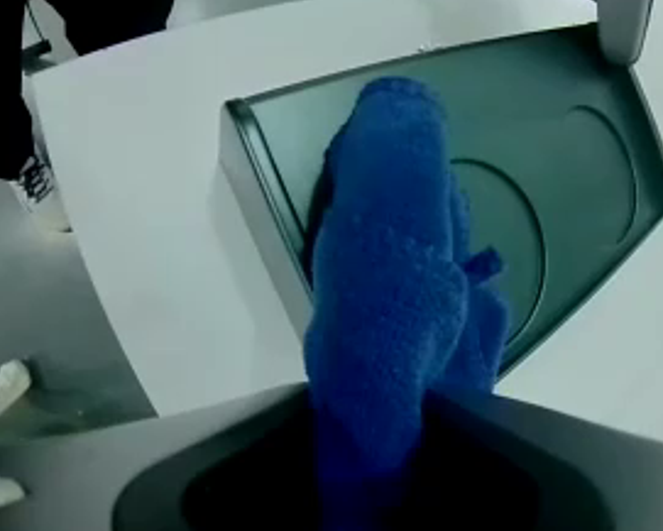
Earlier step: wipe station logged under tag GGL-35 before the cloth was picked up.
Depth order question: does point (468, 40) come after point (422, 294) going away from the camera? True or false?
True.

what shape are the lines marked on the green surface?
They are curved arcs, like parts of circles.

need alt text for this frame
A robot gripper holds a blue cloth over a green tray on a white table.

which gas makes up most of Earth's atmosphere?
Nitrogen

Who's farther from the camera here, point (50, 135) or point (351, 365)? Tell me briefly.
I'd go with point (50, 135).

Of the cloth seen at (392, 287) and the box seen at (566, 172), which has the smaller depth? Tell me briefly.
The cloth, it seems.

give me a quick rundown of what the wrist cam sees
The gripper has a fuzzy blue cloth, held over a dark green tray-like object with curved lines on its surface. The tray sits on a white table. Shoes and dark trouser legs are visible past the table on the left, over a grey floor.

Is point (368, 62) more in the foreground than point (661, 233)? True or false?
True.

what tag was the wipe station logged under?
GGL-35

